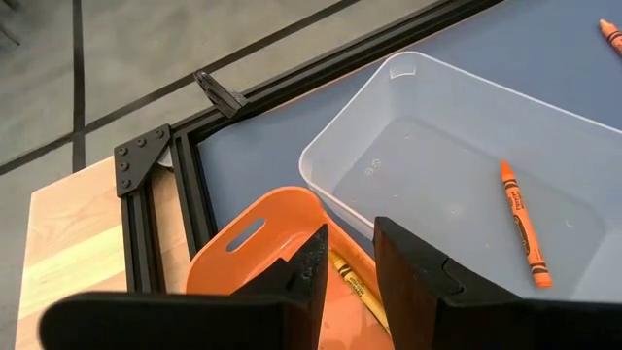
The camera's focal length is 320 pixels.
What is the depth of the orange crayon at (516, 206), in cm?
22.1
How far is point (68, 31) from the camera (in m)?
2.137
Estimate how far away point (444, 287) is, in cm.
6.1
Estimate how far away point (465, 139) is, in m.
0.258
